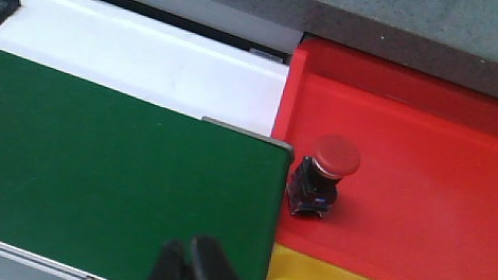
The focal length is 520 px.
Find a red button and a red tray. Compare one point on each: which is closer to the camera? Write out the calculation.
Red button: at (335, 155), depth ≈ 40.5 cm
Red tray: at (427, 221), depth ≈ 48.0 cm
Depths: 40.5 < 48.0
Closer: red button
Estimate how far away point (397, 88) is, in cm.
55.2
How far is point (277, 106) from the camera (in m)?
0.533
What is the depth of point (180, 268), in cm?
9.9
